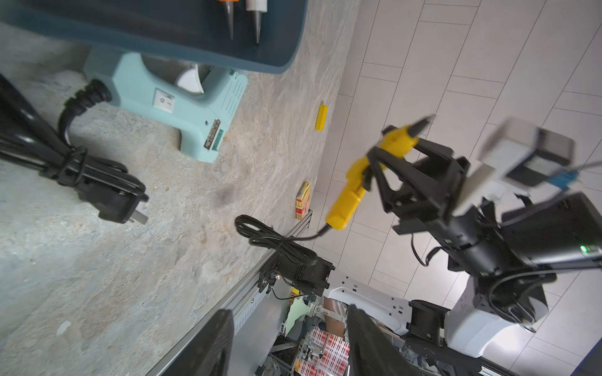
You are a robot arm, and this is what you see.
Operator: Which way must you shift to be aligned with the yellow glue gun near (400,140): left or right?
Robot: Right, judging by the image.
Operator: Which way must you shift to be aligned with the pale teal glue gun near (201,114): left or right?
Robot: Left, judging by the image.
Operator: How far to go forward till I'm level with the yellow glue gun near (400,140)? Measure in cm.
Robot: That'd be 19.9 cm.
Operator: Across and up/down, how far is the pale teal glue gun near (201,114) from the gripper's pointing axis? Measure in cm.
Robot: You'd move 7.5 cm left and 6.7 cm up.
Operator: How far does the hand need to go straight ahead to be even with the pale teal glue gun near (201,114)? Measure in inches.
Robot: Around 4.8 in forward.
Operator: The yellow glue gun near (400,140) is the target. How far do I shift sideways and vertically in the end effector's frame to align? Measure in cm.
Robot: The gripper should go 13.3 cm right and 3.0 cm up.
